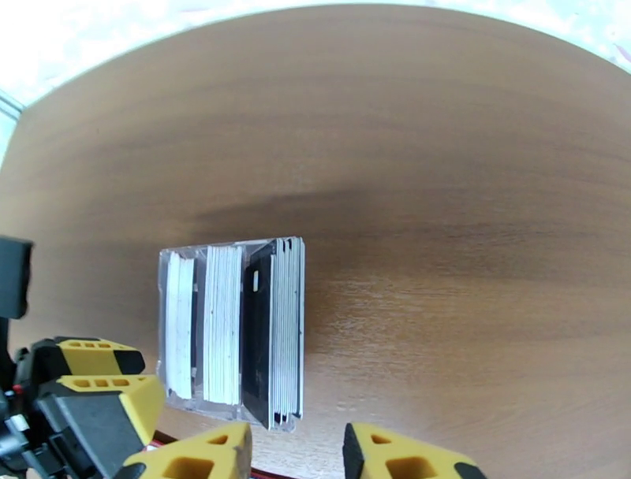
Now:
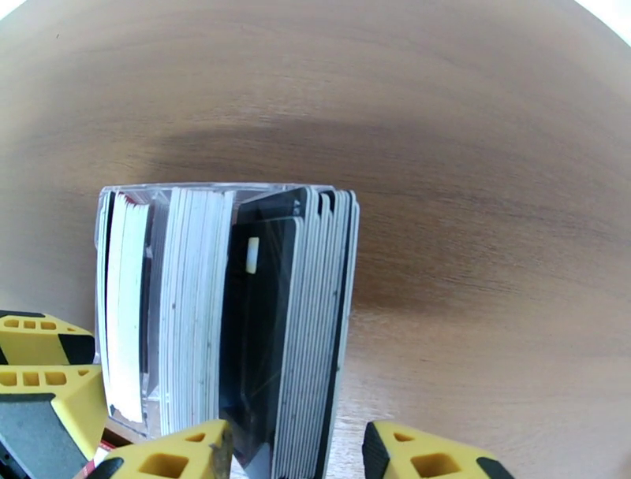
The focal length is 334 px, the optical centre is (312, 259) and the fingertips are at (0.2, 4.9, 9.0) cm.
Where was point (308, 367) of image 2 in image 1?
[286, 333]
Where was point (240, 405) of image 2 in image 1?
[252, 370]
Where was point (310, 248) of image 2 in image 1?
[280, 271]
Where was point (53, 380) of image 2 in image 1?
[118, 383]
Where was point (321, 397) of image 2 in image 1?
[294, 351]
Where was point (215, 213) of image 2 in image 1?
[233, 259]
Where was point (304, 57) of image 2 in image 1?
[287, 147]
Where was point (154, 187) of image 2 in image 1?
[196, 248]
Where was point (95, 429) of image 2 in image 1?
[152, 419]
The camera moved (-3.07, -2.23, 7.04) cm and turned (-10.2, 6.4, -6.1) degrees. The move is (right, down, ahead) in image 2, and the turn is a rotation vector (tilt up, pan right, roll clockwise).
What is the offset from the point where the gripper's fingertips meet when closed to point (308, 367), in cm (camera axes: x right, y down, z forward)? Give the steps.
Same point in image 1: (286, 333)
Lens distortion: small
Without the rotation = (286, 333) rotated by (10.2, -6.4, 6.1) degrees = (244, 268)
Shift in y = 268 - 367 = -99 px
Pixels from centre = 268 - 259 = 9 px
Depth = (focal length * move down - pixels from centre * move ahead) / shift = (334 * (-2.23) - 9 * 7.04) / (-99) = (-744.82 - 63.36) / (-99) = -808.18 / (-99) = 8.2 cm
Right of the camera = (x - centre x) * depth / focal length = (308 - 312) * 8.2 / 334 = -0.1 cm
Down from the camera = (y - centre y) * depth / focal length = (367 - 259) * 8.2 / 334 = 2.7 cm
Offset = (right, down, depth) - fingertips = (-0.1, 2.7, 8.2) - (0.2, 4.9, 9.0) = (-0.3, -2.2, -0.8) cm
Would closing now pinch that exact spot? no
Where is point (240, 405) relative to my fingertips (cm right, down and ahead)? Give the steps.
Same point in image 1: (252, 370)
Lens distortion: small
Without the rotation = (252, 370) rotated by (10.2, -6.4, 6.1) degrees = (207, 300)
Shift in y = 300 - 405 = -105 px
Pixels from centre = 300 - 259 = 41 px
Depth = (focal length * move down - pixels from centre * move ahead) / shift = (334 * (-2.23) - 41 * 7.04) / (-105) = (-744.82 - 288.64) / (-105) = -1033.46 / (-105) = 9.8 cm
Right of the camera ~ -2.3 cm
Down from the camera ~ 4.7 cm
Offset = (right, down, depth) - fingertips = (-2.3, 4.7, 9.8) - (0.2, 4.9, 9.0) = (-2.5, -0.2, 0.8) cm
Would closing now pinch that exact spot? maybe
